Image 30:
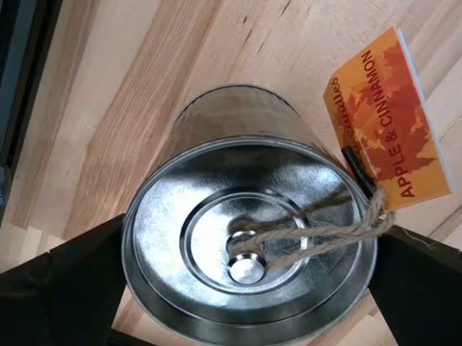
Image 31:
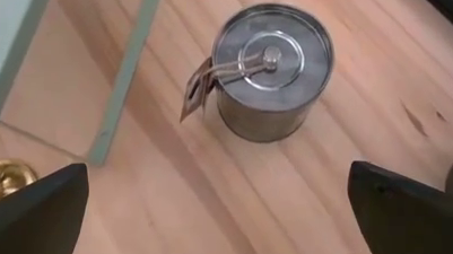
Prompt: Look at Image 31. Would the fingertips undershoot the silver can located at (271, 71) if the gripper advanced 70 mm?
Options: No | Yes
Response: Yes

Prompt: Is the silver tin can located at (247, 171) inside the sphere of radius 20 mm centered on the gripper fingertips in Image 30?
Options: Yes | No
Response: No

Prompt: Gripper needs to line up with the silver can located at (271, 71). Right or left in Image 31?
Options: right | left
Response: right

